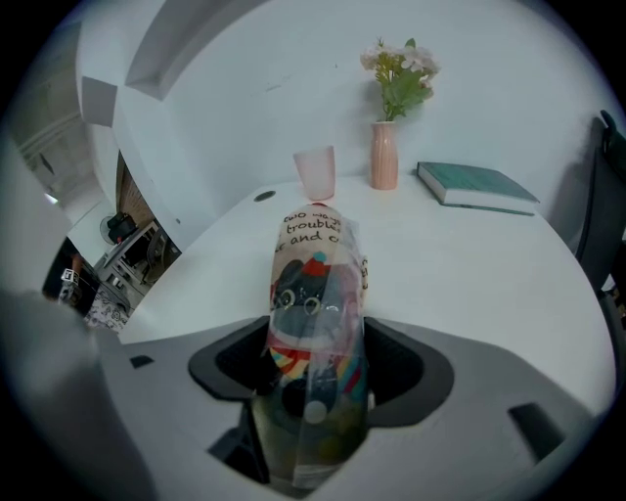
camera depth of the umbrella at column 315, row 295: 7.8cm
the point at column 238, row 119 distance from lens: 35.6cm
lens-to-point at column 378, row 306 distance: 12.2cm
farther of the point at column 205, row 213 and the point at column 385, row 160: the point at column 205, row 213
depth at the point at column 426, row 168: 25.5cm
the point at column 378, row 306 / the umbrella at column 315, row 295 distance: 7.7cm
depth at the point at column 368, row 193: 27.9cm
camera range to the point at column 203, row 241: 29.2cm
